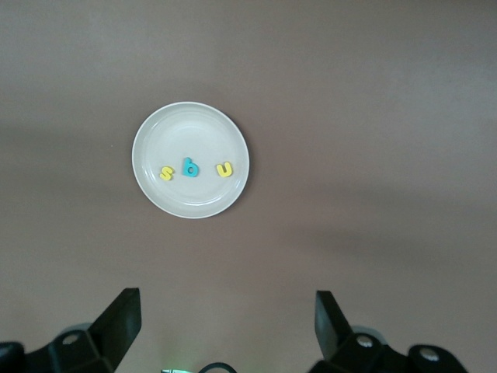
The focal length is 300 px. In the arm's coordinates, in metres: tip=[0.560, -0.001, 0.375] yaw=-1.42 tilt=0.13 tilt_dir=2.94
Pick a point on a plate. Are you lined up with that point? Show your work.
Plate: at (190, 151)
Spot straight below the gripper: (252, 170)
Error right in the picture ≈ -0.106 m
Error up in the picture ≈ 0.033 m
Picture right, in the arm's axes = (cos(yaw), sin(yaw)) = (cos(-1.42), sin(-1.42)) = (0.150, -0.989)
Picture up, in the arm's axes = (-sin(yaw), cos(yaw)) = (0.989, 0.150)
Move = error right × picture right + error up × picture up = -0.106 × (0.150, -0.989) + 0.033 × (0.989, 0.150) = (0.017, 0.110) m
Goal = tip + move = (0.560, -0.001) + (0.017, 0.110) = (0.577, 0.109) m
Length of the move = √(0.017² + 0.110²) = 0.111 m
Lined up (within 0.02 m)? 0.111 ≥ 0.02, so no
